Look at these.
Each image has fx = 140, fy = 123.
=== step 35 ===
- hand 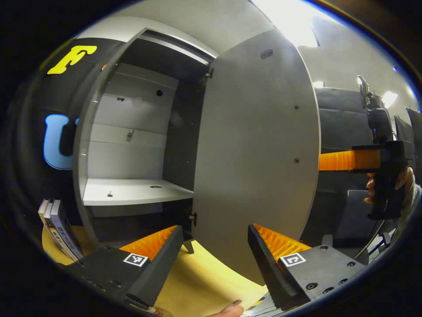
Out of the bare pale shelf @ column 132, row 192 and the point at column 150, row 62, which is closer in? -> the bare pale shelf @ column 132, row 192
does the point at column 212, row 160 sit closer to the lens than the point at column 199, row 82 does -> yes
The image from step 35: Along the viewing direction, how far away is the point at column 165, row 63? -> 18.9 inches
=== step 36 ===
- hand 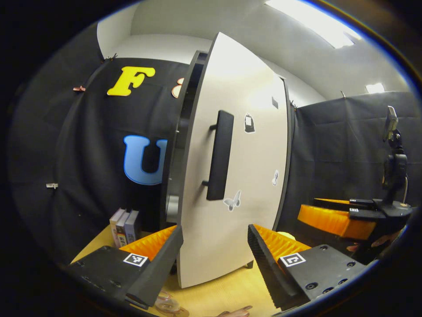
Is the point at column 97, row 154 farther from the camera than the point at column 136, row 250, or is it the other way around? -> the point at column 97, row 154
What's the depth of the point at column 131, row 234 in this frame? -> 14.4 inches
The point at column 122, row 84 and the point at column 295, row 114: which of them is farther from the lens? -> the point at column 295, row 114
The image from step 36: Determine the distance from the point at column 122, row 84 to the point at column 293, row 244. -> 43.5 inches
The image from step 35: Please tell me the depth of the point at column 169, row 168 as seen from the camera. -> 24.0 inches
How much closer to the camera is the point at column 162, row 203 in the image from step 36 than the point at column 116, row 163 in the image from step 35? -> 6.9 inches
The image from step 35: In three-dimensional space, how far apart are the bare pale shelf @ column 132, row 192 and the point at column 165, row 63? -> 24.3 inches
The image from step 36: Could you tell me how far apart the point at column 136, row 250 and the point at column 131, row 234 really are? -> 16.5 inches
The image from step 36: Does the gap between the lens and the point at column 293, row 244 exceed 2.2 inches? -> yes
